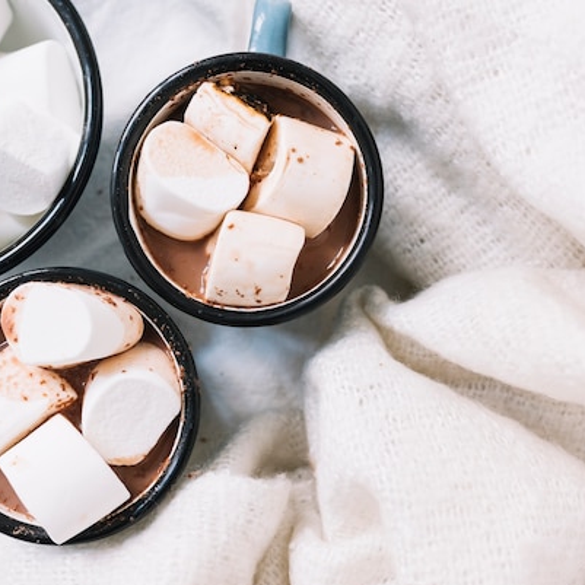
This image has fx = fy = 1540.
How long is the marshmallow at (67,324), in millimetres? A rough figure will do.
It measures roughly 41 millimetres.
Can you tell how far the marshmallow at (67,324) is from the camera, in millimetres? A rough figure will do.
Around 439 millimetres.
